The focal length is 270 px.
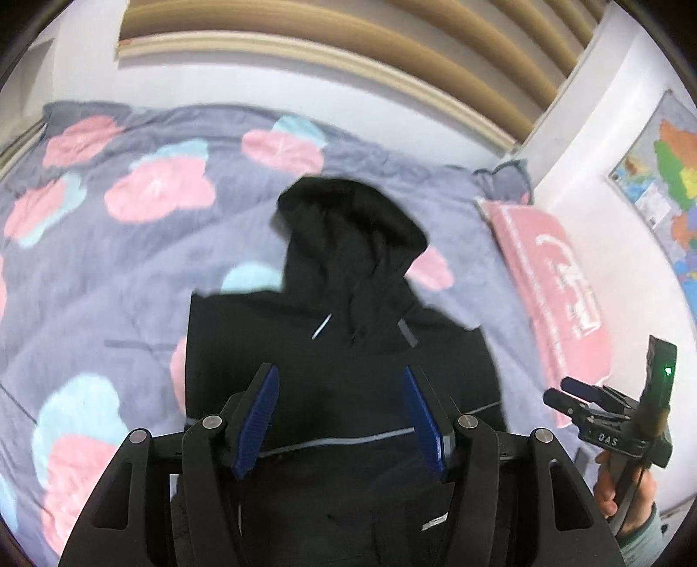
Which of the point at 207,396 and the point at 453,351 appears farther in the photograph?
the point at 453,351

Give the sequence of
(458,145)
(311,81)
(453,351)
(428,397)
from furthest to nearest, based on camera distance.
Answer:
(458,145) → (311,81) → (453,351) → (428,397)

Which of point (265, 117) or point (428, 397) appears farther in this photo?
point (265, 117)

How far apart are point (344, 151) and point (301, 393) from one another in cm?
63.3

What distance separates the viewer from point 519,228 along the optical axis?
0.69 m

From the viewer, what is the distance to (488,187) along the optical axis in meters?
0.84

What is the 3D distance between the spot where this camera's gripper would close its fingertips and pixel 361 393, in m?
0.22

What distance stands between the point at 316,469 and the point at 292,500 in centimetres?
4.7

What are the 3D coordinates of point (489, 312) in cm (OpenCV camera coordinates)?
(33.4, 3.8, 55.9)

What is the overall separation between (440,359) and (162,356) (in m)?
0.40

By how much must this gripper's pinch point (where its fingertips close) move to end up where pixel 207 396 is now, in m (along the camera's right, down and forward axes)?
(-0.145, 0.071, 0.111)

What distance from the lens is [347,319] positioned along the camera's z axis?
1.268 ft

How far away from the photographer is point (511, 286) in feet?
2.14

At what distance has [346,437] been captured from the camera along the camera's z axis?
291mm

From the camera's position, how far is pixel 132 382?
235 millimetres

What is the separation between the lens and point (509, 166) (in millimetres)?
793

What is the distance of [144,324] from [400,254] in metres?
0.43

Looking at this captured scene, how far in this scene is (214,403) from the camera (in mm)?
241

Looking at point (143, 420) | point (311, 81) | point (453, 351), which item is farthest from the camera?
point (311, 81)

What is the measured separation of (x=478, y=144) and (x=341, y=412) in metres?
1.00

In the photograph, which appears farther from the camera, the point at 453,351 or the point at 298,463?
the point at 453,351

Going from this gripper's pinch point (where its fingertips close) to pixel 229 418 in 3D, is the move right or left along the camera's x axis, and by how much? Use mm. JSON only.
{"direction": "left", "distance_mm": 38}

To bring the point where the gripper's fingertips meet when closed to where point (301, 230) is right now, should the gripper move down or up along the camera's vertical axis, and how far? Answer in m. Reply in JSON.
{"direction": "up", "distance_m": 0.138}

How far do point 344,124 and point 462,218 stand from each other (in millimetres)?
465

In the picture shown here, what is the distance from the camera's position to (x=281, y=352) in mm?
316

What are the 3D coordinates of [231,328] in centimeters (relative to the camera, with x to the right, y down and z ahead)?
(-13.6, 3.9, 29.9)

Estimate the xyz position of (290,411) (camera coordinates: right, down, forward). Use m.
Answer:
(-0.062, 0.130, 0.279)
